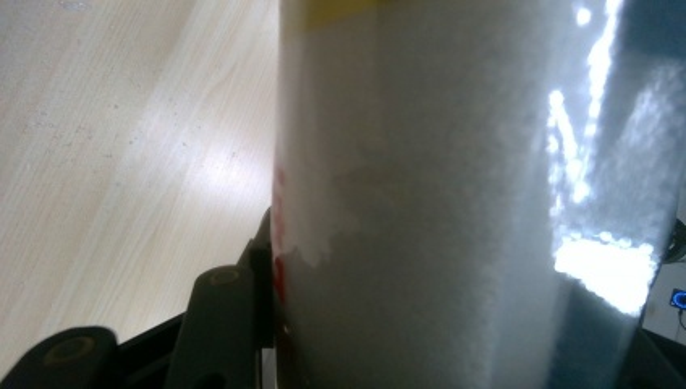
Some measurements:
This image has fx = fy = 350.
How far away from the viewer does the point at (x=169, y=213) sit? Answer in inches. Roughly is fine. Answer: It's 10 inches away.
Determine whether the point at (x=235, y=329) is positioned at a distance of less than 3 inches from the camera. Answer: Yes
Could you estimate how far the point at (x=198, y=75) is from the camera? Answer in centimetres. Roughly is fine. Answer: About 23 centimetres from the camera.
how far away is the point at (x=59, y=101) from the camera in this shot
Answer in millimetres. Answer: I'd estimate 146 millimetres.
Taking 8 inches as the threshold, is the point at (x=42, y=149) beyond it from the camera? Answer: No
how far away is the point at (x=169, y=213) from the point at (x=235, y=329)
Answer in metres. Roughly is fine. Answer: Just about 0.23 metres.
